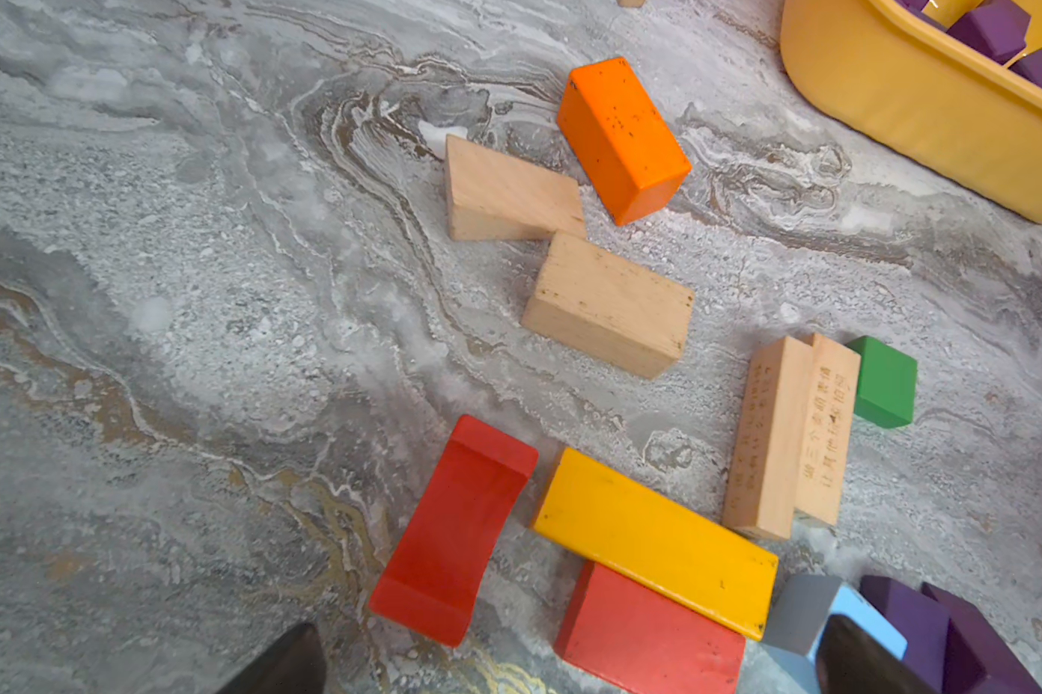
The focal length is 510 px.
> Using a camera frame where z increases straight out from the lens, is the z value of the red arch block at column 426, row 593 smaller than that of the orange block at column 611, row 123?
Yes.
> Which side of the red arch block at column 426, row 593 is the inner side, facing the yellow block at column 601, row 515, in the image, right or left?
Right.
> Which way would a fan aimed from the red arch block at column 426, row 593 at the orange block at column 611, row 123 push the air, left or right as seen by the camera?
Right.
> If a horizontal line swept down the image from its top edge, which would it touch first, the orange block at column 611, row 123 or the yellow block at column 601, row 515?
The orange block.
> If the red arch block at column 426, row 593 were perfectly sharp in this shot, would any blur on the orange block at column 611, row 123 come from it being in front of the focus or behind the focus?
Behind the focus.
